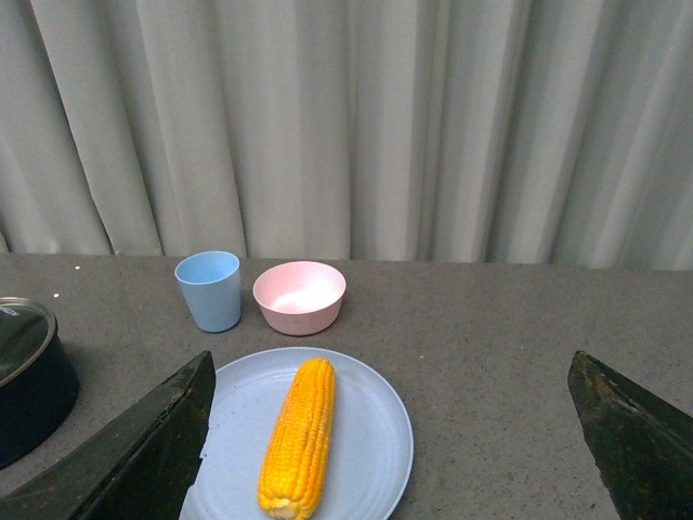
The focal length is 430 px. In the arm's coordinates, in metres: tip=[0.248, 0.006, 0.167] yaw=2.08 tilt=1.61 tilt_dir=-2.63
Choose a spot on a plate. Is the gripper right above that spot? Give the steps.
Plate: at (371, 452)
Where the gripper would land: below the picture
Gap right in the picture ≈ 0.006 m
Gap up in the picture ≈ 0.186 m
Picture right, in the arm's axes = (cos(yaw), sin(yaw)) = (cos(2.08), sin(2.08)) = (-0.487, 0.873)
Picture up, in the arm's axes = (-sin(yaw), cos(yaw)) = (-0.873, -0.487)
Move = gap right × picture right + gap up × picture up = 0.006 × (-0.487, 0.873) + 0.186 × (-0.873, -0.487) = (-0.165, -0.085) m
Target = tip + move = (0.248, 0.006) + (-0.165, -0.085) = (0.083, -0.079) m
Distance to move = √((-0.165)² + (-0.085)²) = 0.186 m
Lined up (within 0.02 m)? 0.186 ≥ 0.02, so no
